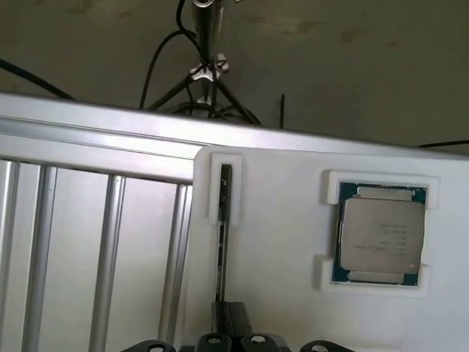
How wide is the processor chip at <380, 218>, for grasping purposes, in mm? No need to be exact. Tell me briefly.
43 millimetres

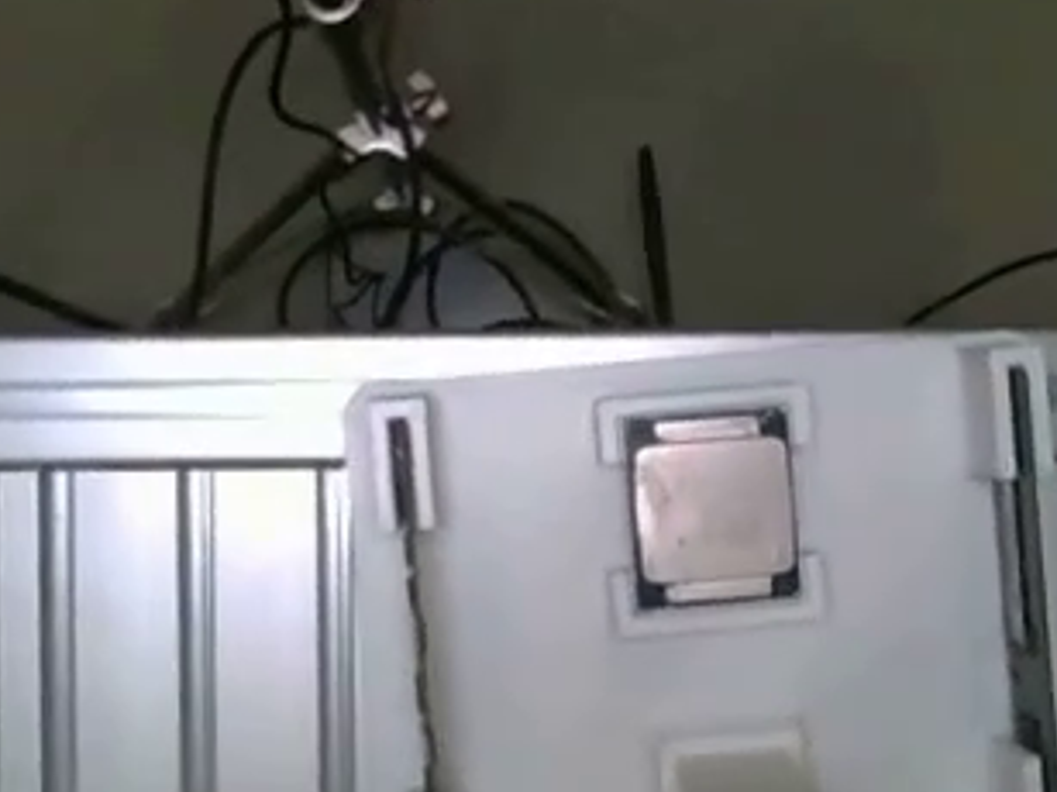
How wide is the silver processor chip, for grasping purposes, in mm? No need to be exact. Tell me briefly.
43 millimetres

